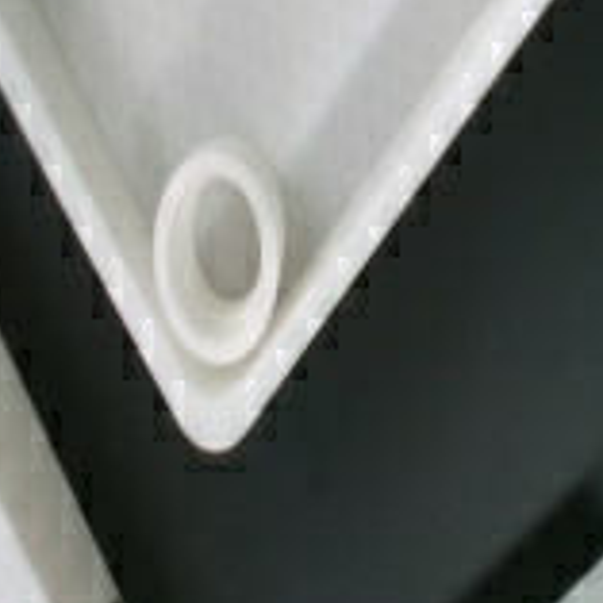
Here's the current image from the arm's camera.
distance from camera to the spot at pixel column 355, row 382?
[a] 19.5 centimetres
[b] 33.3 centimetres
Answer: a
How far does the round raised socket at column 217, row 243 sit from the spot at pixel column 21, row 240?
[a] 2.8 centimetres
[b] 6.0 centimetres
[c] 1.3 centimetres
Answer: b
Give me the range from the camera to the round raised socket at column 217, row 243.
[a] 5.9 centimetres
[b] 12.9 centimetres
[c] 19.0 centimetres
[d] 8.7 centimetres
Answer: c
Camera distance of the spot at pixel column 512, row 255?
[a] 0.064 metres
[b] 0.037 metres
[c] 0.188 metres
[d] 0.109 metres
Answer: c
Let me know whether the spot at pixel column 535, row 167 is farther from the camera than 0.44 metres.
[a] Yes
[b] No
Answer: b
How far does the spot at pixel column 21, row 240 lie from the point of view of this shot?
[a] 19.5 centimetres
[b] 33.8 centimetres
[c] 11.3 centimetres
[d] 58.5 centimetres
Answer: a
